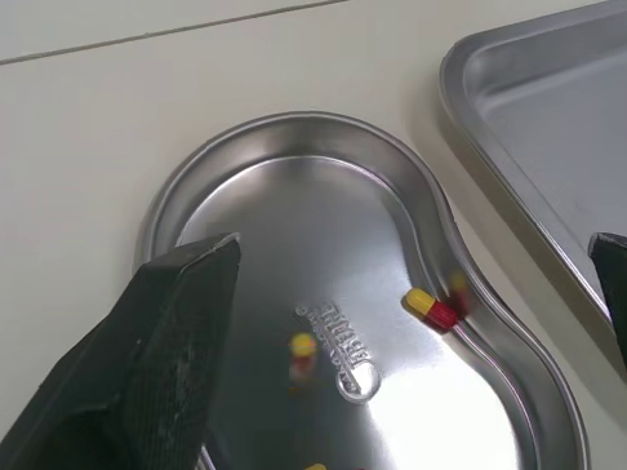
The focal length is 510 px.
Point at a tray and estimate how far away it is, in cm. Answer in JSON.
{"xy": [462, 417], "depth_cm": 16.9}
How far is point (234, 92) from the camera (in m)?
0.229
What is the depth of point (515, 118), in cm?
25.5
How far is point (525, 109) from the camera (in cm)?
26.1
